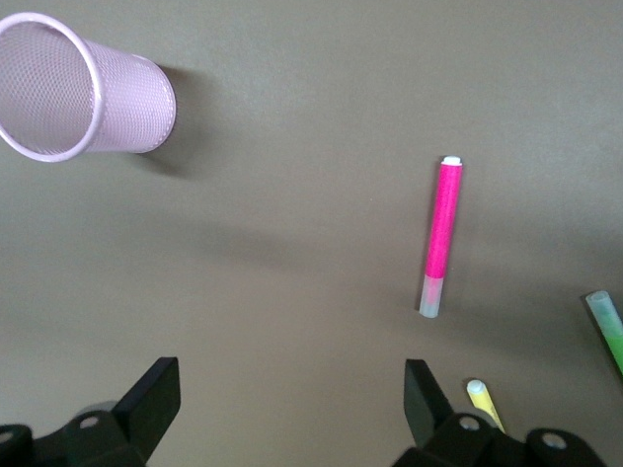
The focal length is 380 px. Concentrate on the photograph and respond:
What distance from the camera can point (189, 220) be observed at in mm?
353

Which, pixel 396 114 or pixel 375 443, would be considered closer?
pixel 396 114

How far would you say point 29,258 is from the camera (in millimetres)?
398

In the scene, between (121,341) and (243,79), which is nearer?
(243,79)

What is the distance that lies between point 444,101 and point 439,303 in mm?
164

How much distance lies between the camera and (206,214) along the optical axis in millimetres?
348

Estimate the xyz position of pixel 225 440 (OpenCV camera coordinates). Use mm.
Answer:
(-91, 221, 402)

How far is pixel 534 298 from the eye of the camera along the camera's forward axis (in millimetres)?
308

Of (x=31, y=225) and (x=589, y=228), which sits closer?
(x=589, y=228)

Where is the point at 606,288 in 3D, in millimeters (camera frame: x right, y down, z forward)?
(232, 44, 295)

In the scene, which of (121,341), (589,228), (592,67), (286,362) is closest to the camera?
(592,67)

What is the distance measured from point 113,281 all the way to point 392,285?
0.275 meters

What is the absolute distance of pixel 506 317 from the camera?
0.316m

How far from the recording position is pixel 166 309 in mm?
379

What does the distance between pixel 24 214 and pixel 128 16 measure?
8.79 inches

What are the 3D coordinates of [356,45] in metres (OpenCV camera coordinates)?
(0.035, -0.143, 0.292)

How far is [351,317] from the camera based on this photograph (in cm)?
34.3

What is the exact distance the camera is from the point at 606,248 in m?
0.288

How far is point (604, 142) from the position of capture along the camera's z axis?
273 millimetres

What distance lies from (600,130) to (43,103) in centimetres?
41.5

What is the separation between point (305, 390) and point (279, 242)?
15.0cm

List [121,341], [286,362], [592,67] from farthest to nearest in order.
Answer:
[121,341], [286,362], [592,67]

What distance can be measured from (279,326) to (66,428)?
10.23 inches
